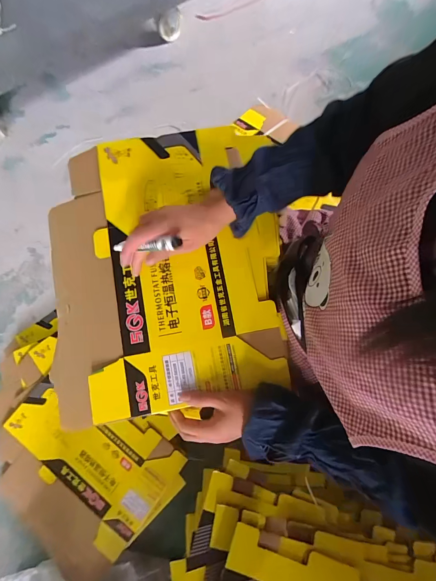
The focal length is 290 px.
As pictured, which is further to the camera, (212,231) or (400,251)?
(212,231)

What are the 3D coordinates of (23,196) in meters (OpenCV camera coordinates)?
(-0.742, -0.361, 1.092)

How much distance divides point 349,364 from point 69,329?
0.406 metres

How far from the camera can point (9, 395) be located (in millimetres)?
835

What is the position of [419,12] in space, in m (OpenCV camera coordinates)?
(0.834, -1.152, 1.182)

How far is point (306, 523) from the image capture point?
547 mm

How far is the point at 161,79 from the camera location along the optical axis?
1217mm

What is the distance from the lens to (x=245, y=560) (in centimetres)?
50.7

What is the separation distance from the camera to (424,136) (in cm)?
24.4

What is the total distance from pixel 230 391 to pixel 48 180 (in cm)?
110.5

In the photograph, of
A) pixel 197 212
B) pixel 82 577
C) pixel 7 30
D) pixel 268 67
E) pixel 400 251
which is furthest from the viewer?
pixel 268 67

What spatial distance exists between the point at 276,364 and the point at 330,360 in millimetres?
144

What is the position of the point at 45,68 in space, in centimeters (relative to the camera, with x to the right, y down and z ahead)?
(-71.2, -91.5, 117.7)

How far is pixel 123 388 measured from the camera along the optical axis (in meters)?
0.421

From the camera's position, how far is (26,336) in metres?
0.927

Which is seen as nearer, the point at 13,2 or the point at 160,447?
the point at 160,447

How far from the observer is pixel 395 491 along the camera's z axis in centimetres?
33.6

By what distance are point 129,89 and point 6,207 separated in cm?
69.7

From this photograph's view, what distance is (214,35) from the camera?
1.240 metres

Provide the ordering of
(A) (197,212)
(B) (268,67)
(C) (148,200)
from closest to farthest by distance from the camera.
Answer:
(A) (197,212) → (C) (148,200) → (B) (268,67)

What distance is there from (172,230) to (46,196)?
964 mm

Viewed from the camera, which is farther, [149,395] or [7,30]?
[7,30]

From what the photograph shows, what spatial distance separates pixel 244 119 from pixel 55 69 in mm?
898
